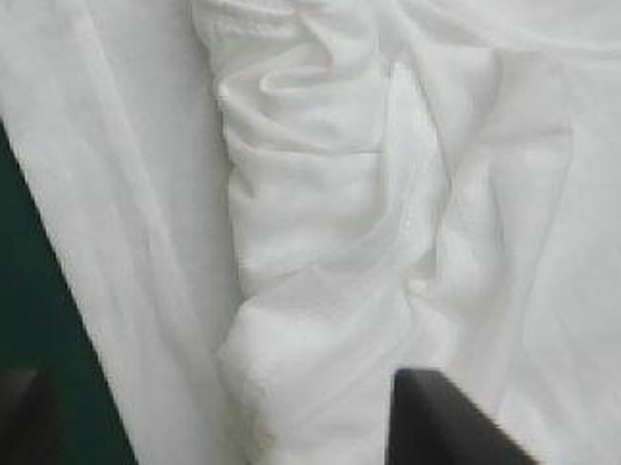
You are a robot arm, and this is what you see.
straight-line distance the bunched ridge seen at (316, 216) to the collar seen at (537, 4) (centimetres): 8.5
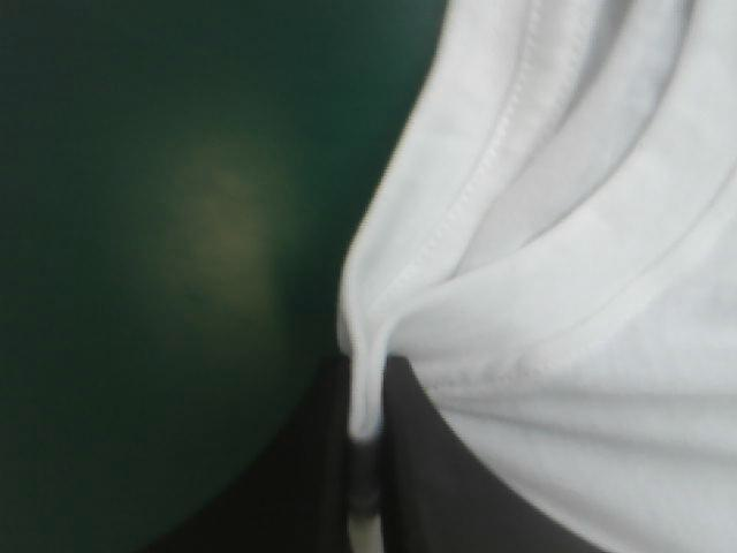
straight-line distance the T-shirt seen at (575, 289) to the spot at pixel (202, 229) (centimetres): 8.7
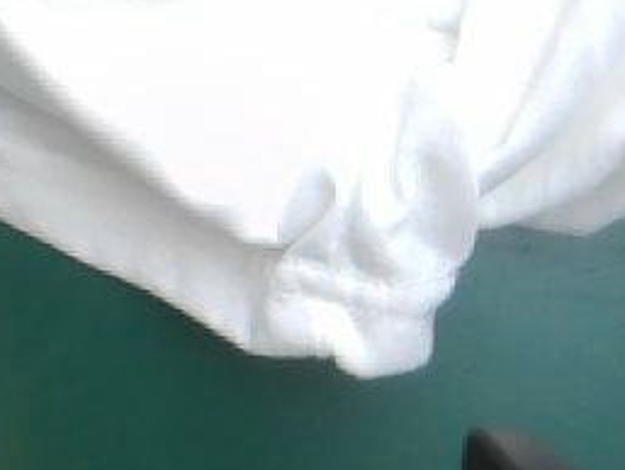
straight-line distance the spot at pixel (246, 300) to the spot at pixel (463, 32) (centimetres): 6.5
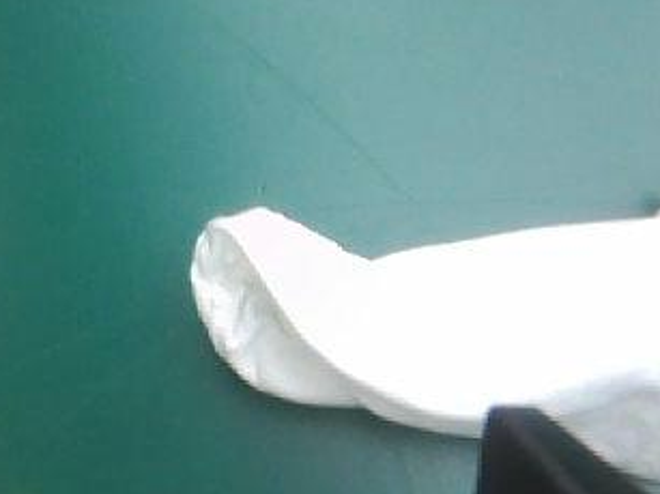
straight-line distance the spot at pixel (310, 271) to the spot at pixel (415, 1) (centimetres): 11.0
